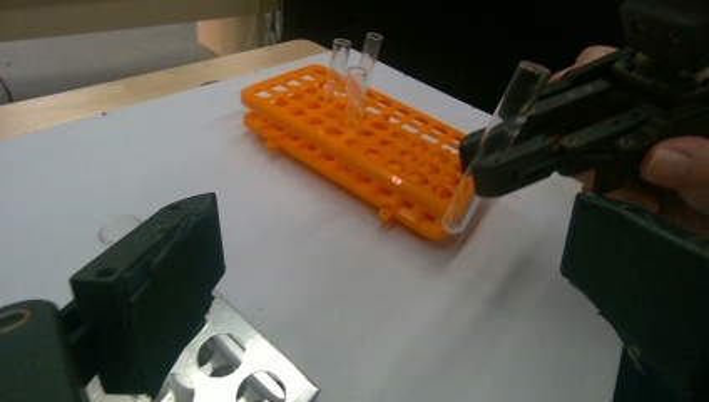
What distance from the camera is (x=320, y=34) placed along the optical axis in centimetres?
139.6

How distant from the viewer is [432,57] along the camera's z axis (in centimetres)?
116.5

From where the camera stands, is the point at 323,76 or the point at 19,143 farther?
the point at 323,76

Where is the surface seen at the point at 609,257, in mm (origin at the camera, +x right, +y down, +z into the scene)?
(56, 12, 78)

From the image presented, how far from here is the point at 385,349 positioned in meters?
0.239

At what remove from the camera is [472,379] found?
0.767ft

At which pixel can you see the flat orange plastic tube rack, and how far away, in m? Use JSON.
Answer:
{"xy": [368, 143], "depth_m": 0.327}

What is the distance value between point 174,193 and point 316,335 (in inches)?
6.91

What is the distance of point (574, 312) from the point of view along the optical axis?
28.6 centimetres

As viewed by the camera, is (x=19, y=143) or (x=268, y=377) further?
(x=19, y=143)

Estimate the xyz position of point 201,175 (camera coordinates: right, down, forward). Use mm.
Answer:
(-140, -24, 332)

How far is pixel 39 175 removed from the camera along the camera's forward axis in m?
0.299

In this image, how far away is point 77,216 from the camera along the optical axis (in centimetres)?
27.5

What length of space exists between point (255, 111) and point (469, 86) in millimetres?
915

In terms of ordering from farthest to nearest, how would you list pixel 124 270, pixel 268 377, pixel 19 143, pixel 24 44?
pixel 24 44 > pixel 19 143 > pixel 268 377 > pixel 124 270

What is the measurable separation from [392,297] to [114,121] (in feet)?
1.075

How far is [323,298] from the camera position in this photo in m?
0.259

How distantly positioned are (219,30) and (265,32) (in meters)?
0.387
